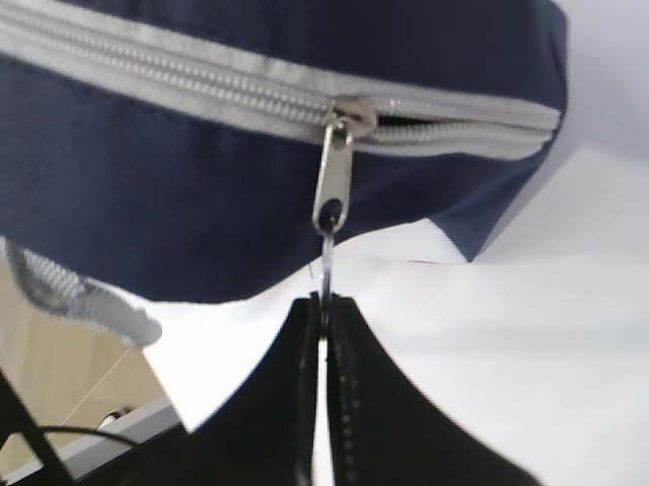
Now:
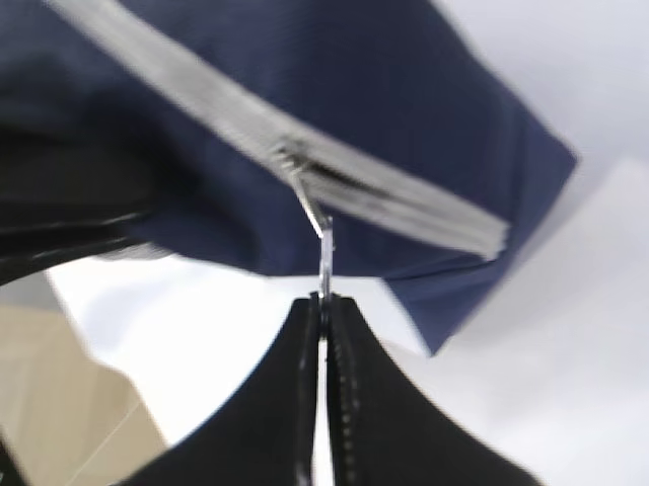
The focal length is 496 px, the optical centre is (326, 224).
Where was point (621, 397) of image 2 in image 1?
[627, 349]
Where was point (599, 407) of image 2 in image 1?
[603, 358]
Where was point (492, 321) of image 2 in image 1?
[494, 266]
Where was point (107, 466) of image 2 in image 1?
[109, 395]
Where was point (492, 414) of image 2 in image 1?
[487, 361]
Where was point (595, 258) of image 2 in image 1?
[612, 201]
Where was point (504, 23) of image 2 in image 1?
out of view
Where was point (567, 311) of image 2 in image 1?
[576, 257]
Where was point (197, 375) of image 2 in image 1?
[184, 311]
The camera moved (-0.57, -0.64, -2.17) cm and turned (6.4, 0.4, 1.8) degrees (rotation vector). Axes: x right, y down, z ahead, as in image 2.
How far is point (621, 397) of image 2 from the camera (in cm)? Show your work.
Match in image 1: (627, 349)
Lens distortion: small
Corrected for the turn = (627, 349) rotated by (-6.4, -0.4, -1.8) degrees = (637, 399)
Disparity in x = 637 − 621 = 16 px
Pixels from centre = 637 − 326 = 311 px
Depth = (focal length × move right − pixels from centre × move ahead) / disparity = (496 × (-0.57) − 311 × (-2.17)) / 16 = (-282.72 − (-674.87)) / 16 = 392.15 / 16 = 24.5 cm
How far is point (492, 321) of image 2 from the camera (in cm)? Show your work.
Match in image 1: (494, 266)
Lens distortion: small
Corrected for the turn = (494, 266) rotated by (-6.4, -0.4, -1.8) degrees = (495, 317)
Disparity in y = 317 − 321 = -4 px, too small to triangulate
Depth ≈ 28.3 cm
